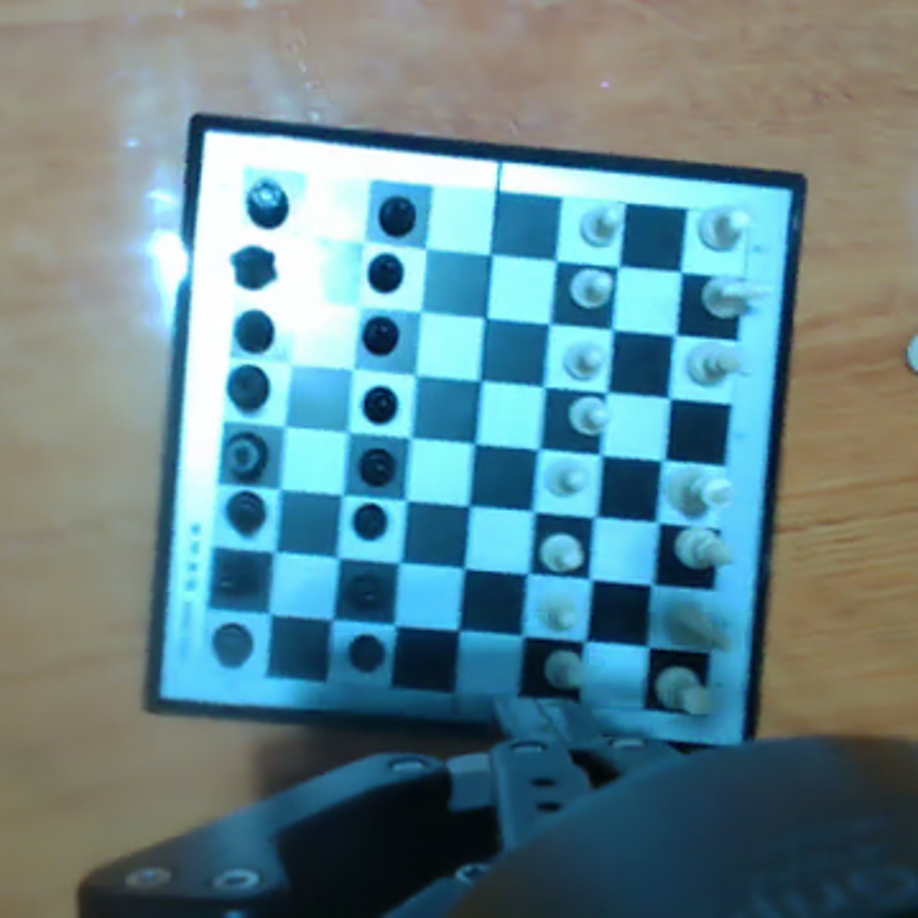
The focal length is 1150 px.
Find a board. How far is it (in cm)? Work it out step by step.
Pixel: (378, 386)
Endpoints: (168, 411), (776, 458)
Size in the image = √((776 − 168)² + (458 − 411)²) = 610 px
Real size ≈ 21.9 cm
Distance = focal length × real size / size in the image = 1150 × 21.9 / 610 = 41.3 cm
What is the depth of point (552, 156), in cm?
41.0
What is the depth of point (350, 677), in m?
0.411
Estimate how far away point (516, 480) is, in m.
0.412
